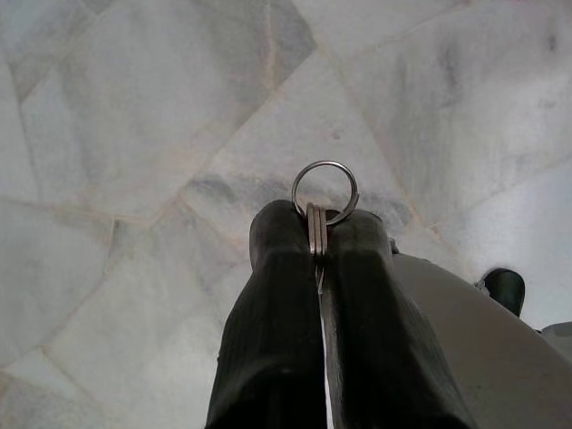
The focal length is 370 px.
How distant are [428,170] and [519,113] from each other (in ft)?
0.59

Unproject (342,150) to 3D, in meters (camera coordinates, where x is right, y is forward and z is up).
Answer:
(0.096, 0.634, 0.110)

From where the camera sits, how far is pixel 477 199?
0.62 meters

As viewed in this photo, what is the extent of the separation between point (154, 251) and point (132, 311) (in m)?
0.12

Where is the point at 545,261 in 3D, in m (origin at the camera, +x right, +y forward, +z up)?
(0.433, 0.612, -0.079)

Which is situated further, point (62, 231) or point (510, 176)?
point (62, 231)

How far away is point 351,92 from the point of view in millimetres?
633

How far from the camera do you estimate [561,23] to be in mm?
610

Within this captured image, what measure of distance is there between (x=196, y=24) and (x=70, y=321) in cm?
59.5

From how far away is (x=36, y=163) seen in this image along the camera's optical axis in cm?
68.7

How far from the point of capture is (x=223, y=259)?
2.173 ft

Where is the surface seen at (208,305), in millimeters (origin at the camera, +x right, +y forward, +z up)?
(-142, 672, -165)

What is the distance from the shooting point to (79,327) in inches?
27.35

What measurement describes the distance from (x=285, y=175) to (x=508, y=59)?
42.3 centimetres

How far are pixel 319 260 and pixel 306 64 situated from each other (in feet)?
2.04

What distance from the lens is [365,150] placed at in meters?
0.63

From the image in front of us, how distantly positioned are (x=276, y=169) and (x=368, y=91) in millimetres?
206

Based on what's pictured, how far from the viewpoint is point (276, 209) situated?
0.10m

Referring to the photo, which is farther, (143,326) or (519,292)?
(143,326)

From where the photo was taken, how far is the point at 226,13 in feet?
2.14
